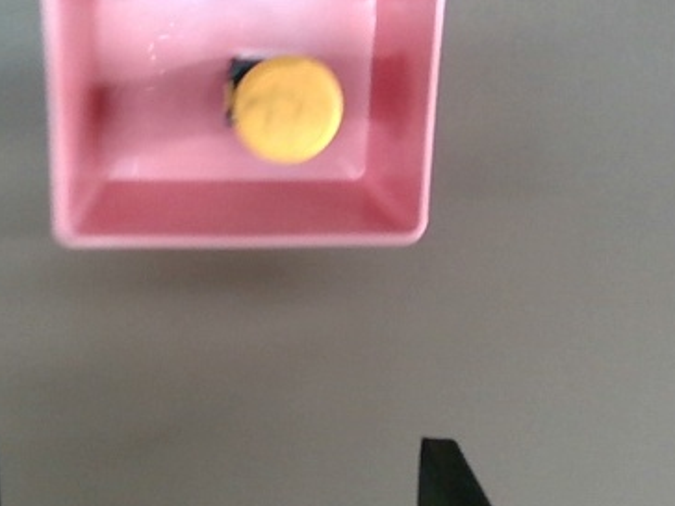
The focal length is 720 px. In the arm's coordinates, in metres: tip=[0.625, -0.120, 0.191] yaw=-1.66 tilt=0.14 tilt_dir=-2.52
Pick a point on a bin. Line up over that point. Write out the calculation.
Bin: at (221, 215)
Spot straight below the gripper: (199, 231)
Gap right in the image ≈ 0.009 m
Gap up in the image ≈ 0.019 m
Image right, in the arm's axes = (cos(yaw), sin(yaw)) = (cos(-1.66), sin(-1.66)) = (-0.089, -0.996)
Image up, in the arm's axes = (-sin(yaw), cos(yaw)) = (0.996, -0.089)
Move = gap right · image right + gap up · image up = 0.009 · (-0.089, -0.996) + 0.019 · (0.996, -0.089) = (0.018, -0.011) m
New position = tip + move = (0.625, -0.120) + (0.018, -0.011) = (0.643, -0.131) m
Length of the move = √(0.018² + (-0.011)²) = 0.021 m
Lined up before the move (within 0.02 m)? 0.021 ≥ 0.02, so no
